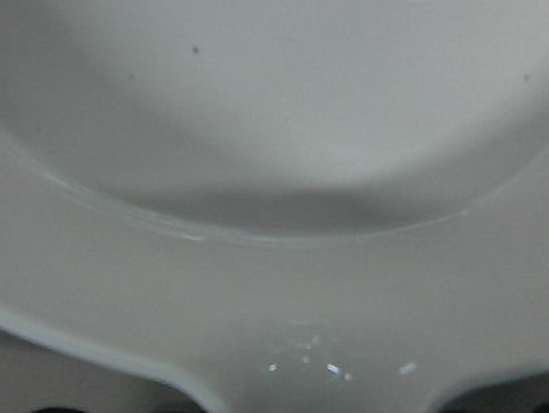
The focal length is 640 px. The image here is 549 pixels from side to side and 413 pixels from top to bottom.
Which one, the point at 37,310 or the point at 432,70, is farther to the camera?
the point at 432,70

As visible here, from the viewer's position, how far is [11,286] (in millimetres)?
113

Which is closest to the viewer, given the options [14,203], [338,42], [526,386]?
[14,203]

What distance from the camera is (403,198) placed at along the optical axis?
17.0 cm

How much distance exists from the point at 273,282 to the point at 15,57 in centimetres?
8.1

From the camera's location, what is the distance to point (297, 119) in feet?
0.534

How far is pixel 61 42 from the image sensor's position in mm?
150

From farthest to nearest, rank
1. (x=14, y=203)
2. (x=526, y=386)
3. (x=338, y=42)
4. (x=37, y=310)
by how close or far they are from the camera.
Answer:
(x=526, y=386)
(x=338, y=42)
(x=14, y=203)
(x=37, y=310)

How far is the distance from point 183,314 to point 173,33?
0.069m

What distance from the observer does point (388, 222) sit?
6.70 inches

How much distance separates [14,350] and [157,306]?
6.0cm

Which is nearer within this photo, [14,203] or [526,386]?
[14,203]

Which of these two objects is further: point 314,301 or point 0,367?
point 0,367

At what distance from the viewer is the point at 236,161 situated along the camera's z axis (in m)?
0.162

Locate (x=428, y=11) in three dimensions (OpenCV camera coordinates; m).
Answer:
(0.039, -0.049, 0.163)

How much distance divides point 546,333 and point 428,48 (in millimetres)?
77

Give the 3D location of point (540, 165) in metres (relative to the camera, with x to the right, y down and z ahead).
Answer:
(0.070, -0.011, 0.172)

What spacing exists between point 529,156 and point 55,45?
125mm

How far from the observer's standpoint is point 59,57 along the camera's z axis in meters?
0.151

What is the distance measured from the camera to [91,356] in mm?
108

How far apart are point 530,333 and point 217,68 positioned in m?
0.093

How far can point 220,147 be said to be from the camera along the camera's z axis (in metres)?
0.161

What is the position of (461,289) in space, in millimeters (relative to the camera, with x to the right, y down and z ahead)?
(42, 19, 144)
